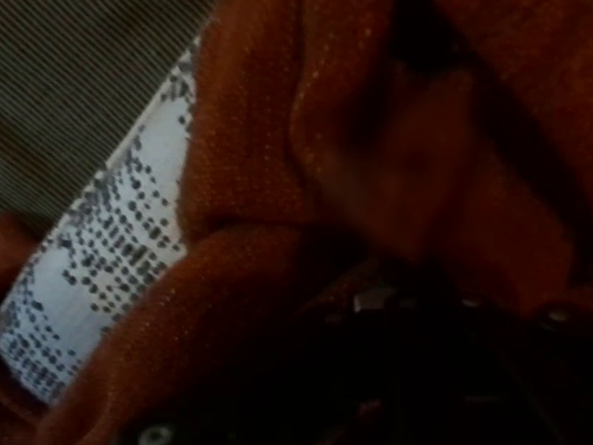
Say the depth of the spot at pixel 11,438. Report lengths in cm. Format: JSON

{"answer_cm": 40.9}

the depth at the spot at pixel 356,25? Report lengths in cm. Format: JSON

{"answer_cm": 16.8}

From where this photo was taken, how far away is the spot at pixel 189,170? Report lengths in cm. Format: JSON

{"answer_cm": 20.8}

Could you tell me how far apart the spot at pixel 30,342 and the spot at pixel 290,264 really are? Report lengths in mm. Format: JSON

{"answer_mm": 200}

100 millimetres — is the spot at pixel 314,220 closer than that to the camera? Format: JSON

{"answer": false}

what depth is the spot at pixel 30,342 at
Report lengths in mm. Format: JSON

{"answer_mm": 326}

